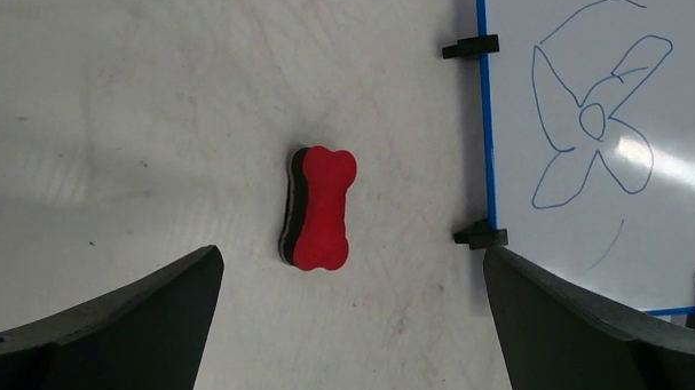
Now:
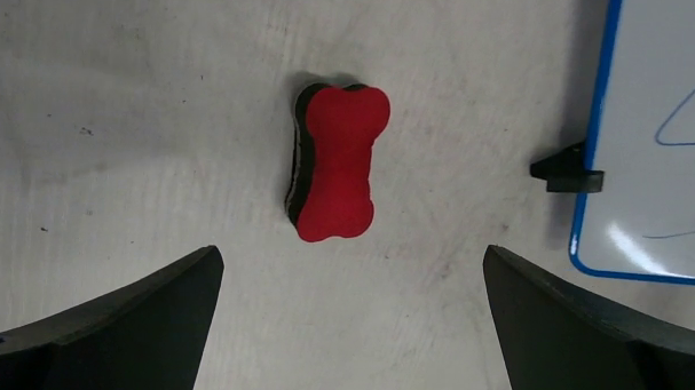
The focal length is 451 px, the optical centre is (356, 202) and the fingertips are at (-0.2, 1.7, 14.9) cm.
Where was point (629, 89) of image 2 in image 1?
[507, 168]
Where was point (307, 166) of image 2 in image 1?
[301, 205]
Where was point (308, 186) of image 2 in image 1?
[303, 219]
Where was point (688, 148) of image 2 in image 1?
[553, 209]
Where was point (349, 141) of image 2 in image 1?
[331, 186]
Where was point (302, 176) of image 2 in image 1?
[295, 218]
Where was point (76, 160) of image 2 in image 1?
[130, 186]
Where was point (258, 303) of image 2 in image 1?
[251, 342]
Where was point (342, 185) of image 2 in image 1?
[326, 222]
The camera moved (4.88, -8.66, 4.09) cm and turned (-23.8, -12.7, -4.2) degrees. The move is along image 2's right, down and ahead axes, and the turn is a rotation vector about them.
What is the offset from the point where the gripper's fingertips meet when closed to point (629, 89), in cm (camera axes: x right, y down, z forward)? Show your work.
Same point in image 1: (507, 168)
Lens distortion: small
Corrected for the turn = (507, 168) rotated by (23.8, 12.7, 4.2) degrees = (672, -38)
Disparity in y = -38 - 89 = -127 px
Pixels from centre = -38 - 202 = -240 px
Depth = (focal length * move down - pixels from centre * move ahead) / disparity = (451 * (-8.66) - (-240) * 4.09) / (-127) = (-3905.66 - (-981.6)) / (-127) = -2924.06 / (-127) = 23.0 cm
Right of the camera: about 14.1 cm
Down from the camera: about -5.9 cm
Offset = (right, down, depth) - fingertips = (14.1, -5.9, 23.0) - (-0.2, 1.7, 14.9) = (14.3, -7.6, 8.1) cm
Would closing now pinch that exact spot? no
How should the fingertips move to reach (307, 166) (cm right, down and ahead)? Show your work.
Same point in image 1: (301, 205)
Lens distortion: small
Corrected for the turn = (301, 205) rotated by (23.8, 12.7, 4.2) degrees = (410, 6)
Disparity in y = 6 - 166 = -160 px
Pixels from centre = 6 - 202 = -196 px
Depth = (focal length * move down - pixels from centre * move ahead) / disparity = (451 * (-8.66) - (-196) * 4.09) / (-160) = (-3905.66 - (-801.64)) / (-160) = -3104.02 / (-160) = 19.4 cm
Right of the camera = (x - centre x) * depth / focal length = (307 - 356) * 19.4 / 451 = -2.1 cm
Down from the camera = (y - centre y) * depth / focal length = (166 - 202) * 19.4 / 451 = -1.5 cm
Offset = (right, down, depth) - fingertips = (-2.1, -1.5, 19.4) - (-0.2, 1.7, 14.9) = (-1.9, -3.2, 4.5) cm
Would closing now pinch that exact spot? no
